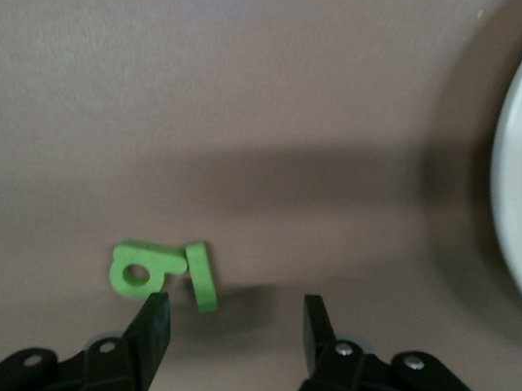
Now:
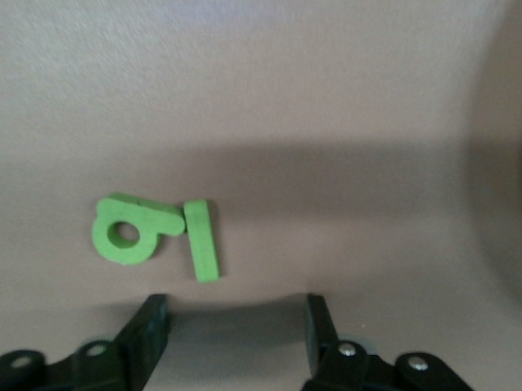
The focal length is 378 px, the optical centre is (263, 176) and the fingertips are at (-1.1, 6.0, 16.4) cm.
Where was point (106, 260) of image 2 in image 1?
[122, 296]
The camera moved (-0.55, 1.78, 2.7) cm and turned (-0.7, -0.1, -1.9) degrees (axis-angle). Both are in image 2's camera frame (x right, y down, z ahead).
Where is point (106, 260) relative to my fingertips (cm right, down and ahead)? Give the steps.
In image 1: (122, 296)
Lens distortion: small
Without the rotation = (122, 296) rotated by (0.7, 0.1, 1.9) degrees = (119, 286)
Shift in y = 286 − 260 = 26 px
Pixels from centre = 286 − 176 = 110 px
Depth = (focal length × move down − pixels from centre × move ahead) / shift = (378 × 1.78 − 110 × 2.7) / 26 = (672.84 − 297) / 26 = 375.84 / 26 = 14.5 cm
Right of the camera = (x − centre x) × depth / focal length = (106 − 263) × 14.5 / 378 = -6.0 cm
Down from the camera = (y − centre y) × depth / focal length = (260 − 176) × 14.5 / 378 = 3.2 cm
From the fingertips = (right, down, depth) − fingertips = (-6.0, 3.2, 14.5) − (-1.1, 6.0, 16.4) = (-4.9, -2.8, -1.9) cm
Would closing now pinch that exact spot? no
